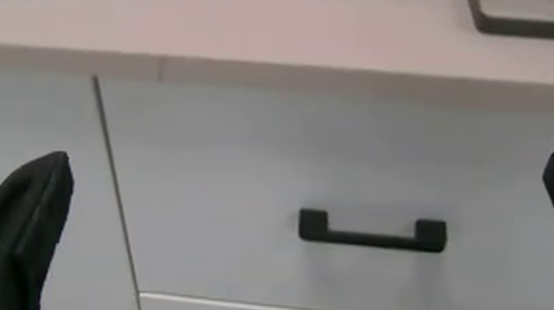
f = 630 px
(1) Range to the spot at pixel (x=330, y=270)?
Solution: Around 45.3 centimeters.
(2) Range to the spot at pixel (x=485, y=83)?
Solution: Around 32.3 centimeters.
(3) Range to the spot at pixel (x=206, y=52)?
Solution: Around 33.8 centimeters.
(4) Range to the spot at pixel (x=449, y=242)?
Solution: Around 41.7 centimeters.
(5) Range to the spot at pixel (x=303, y=268)?
Solution: Around 45.5 centimeters.
(6) Range to the spot at pixel (x=526, y=171)?
Solution: Around 37.3 centimeters.
(7) What's the depth to the spot at pixel (x=296, y=50)?
Solution: About 33.9 centimeters.
